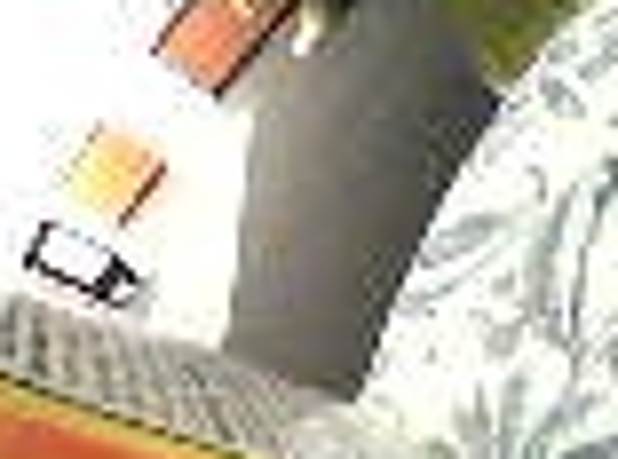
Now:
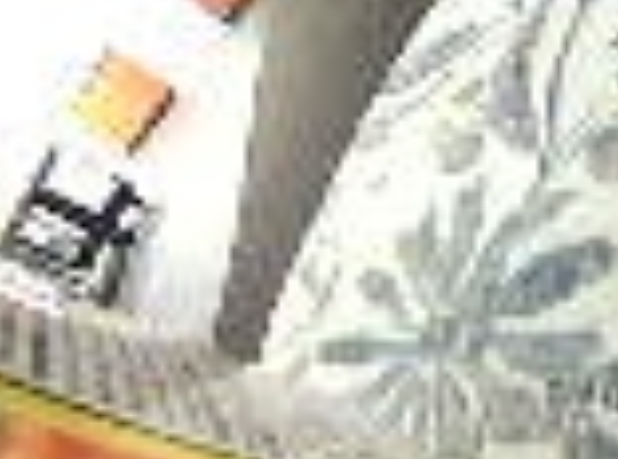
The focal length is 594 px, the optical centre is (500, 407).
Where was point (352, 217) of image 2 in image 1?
[408, 386]
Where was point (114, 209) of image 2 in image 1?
[107, 282]
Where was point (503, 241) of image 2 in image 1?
[547, 430]
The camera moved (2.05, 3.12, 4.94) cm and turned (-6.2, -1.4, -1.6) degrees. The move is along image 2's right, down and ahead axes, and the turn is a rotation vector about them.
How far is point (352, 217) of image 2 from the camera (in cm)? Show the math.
Same point in image 1: (408, 386)
Lens distortion: too large to triangulate
Depth by eye ~ 21.3 cm
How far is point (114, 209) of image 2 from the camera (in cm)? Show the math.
Same point in image 1: (107, 282)
Lens distortion: too large to triangulate
Depth by eye ~ 339.9 cm
